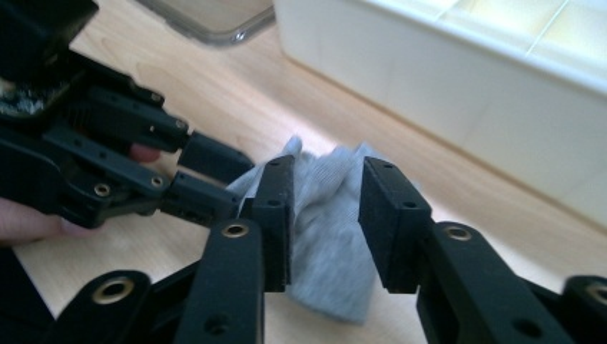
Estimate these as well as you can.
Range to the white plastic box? 143 mm
